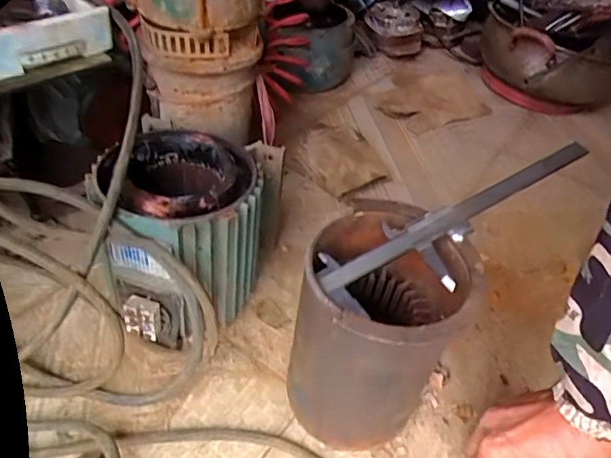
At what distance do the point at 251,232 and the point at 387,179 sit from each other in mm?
331

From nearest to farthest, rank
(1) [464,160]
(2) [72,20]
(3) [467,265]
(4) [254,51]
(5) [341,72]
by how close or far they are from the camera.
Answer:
(3) [467,265] < (2) [72,20] < (4) [254,51] < (1) [464,160] < (5) [341,72]

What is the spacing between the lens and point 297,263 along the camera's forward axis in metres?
0.640

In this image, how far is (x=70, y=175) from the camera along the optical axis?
29.35 inches

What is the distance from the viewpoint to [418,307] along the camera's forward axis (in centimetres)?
42.2

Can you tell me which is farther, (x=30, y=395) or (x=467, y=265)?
(x=30, y=395)

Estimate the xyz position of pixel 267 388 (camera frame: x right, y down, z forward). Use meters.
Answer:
(-0.038, 0.159, 0.497)

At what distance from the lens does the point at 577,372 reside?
1.127 ft

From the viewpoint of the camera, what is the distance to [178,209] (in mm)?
442

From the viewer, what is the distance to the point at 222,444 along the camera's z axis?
1.475ft

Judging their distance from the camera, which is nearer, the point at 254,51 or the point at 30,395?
the point at 30,395

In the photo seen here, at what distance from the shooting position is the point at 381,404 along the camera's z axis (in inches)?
15.69

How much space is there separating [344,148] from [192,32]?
1.126 feet

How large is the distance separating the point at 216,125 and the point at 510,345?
17.19 inches

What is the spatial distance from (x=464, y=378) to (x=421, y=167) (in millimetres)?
393

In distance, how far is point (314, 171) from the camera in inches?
30.47

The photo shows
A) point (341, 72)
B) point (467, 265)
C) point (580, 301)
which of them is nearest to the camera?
point (580, 301)

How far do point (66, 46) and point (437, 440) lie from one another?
0.514 metres

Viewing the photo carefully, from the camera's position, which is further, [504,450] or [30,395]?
[30,395]

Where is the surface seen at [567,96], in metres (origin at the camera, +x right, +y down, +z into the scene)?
(0.546, -0.276, 1.038)

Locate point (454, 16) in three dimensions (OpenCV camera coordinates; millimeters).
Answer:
(347, -497, 1163)

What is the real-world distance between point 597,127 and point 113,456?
106.8 cm

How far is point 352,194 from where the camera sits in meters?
0.731
